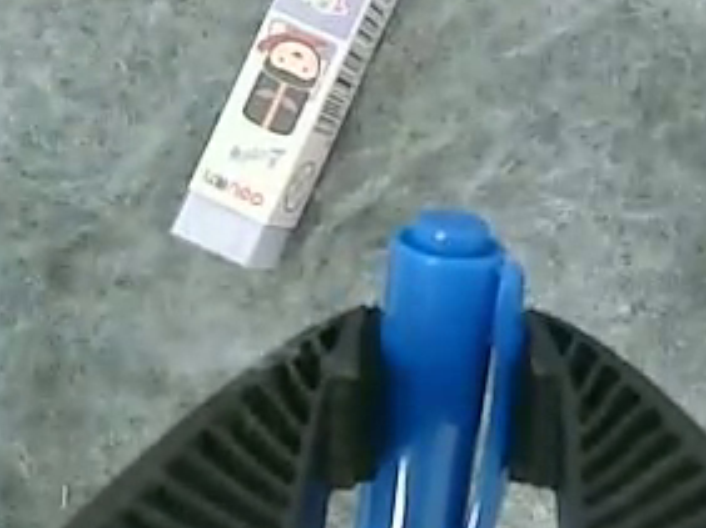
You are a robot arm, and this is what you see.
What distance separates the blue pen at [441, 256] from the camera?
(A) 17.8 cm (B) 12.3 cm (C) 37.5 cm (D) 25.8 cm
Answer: (B) 12.3 cm
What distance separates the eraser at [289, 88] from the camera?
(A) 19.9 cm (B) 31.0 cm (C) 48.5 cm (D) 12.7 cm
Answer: (A) 19.9 cm
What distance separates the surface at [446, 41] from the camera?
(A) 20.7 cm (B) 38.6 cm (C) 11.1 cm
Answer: (A) 20.7 cm
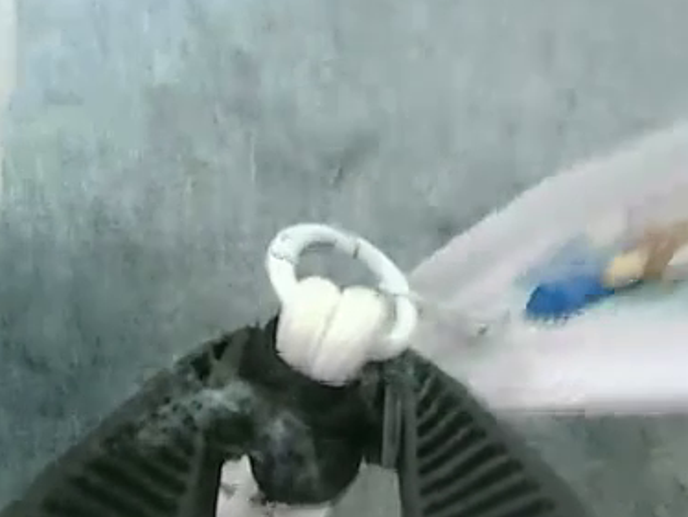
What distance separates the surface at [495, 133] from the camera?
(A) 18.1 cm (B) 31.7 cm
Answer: (B) 31.7 cm
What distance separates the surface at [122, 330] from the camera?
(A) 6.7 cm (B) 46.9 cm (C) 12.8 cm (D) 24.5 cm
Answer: (D) 24.5 cm
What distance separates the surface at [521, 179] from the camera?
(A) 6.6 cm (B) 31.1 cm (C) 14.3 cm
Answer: (B) 31.1 cm
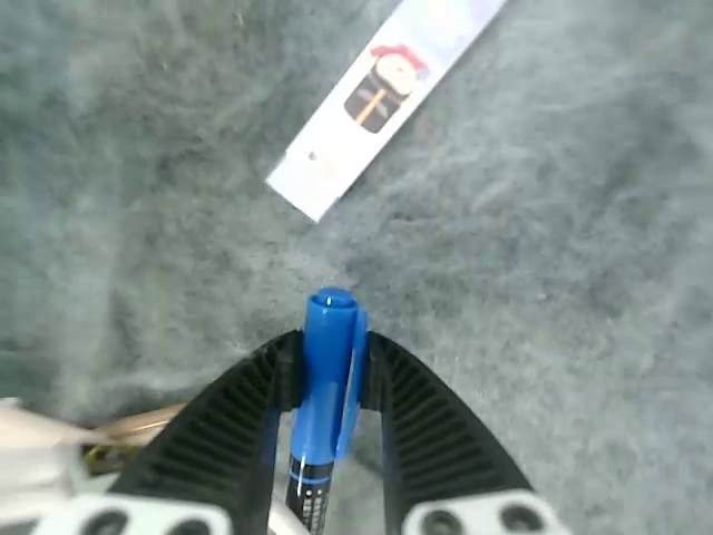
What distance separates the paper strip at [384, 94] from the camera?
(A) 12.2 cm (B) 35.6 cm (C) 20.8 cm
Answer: (A) 12.2 cm
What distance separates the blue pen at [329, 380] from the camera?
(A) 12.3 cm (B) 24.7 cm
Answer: (A) 12.3 cm
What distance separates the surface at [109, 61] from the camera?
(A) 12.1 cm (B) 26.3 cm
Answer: (A) 12.1 cm
